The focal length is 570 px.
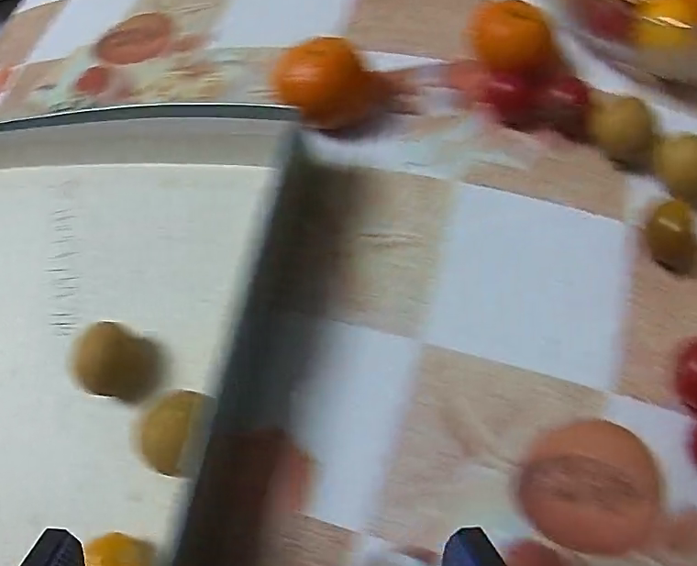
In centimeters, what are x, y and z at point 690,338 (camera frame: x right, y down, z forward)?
(11.9, 1.3, 16.9)

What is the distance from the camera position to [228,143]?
8.24 inches

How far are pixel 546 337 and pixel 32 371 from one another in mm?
193

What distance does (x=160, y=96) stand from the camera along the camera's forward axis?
0.252 m

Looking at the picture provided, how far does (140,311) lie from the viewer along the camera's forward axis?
20.1 cm

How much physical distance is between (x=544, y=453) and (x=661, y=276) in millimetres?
77

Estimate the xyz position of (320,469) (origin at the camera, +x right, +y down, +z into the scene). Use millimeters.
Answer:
(-8, 58, 171)

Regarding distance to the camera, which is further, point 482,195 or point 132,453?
point 482,195

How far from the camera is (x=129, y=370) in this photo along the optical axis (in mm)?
178

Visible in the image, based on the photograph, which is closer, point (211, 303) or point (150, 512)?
point (150, 512)

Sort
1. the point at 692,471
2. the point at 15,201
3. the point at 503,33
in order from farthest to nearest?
the point at 15,201 → the point at 503,33 → the point at 692,471

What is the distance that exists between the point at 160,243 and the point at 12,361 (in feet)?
0.263

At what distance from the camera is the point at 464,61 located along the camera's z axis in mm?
230

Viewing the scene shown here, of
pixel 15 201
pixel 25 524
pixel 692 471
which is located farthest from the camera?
pixel 15 201

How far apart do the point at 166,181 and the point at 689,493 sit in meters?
0.227

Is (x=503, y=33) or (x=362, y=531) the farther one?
(x=503, y=33)

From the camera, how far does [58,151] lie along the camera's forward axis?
0.769 feet

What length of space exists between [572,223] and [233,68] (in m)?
0.164

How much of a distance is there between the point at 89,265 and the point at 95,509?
99mm

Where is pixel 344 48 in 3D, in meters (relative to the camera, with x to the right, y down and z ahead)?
(0.001, -0.091, 0.205)

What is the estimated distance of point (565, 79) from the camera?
0.648ft

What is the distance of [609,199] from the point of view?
19.4cm

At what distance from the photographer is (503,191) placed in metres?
0.201
